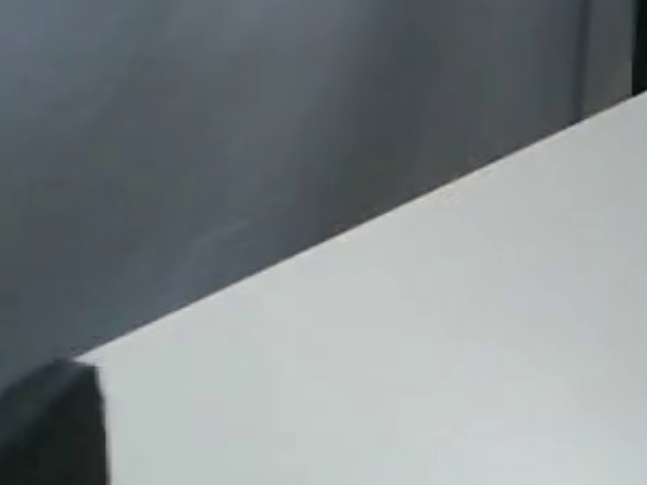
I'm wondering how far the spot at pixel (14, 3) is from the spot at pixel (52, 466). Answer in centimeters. 92.8
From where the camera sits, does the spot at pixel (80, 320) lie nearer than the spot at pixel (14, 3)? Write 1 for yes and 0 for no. 0
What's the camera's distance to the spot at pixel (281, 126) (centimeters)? 119.3
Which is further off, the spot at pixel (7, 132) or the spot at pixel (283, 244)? spot at pixel (283, 244)
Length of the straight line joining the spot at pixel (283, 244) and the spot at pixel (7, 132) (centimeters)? 36.4
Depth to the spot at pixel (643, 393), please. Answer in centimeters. 53.2
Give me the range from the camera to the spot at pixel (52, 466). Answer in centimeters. 10.9
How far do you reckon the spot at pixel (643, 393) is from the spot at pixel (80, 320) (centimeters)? 79.2
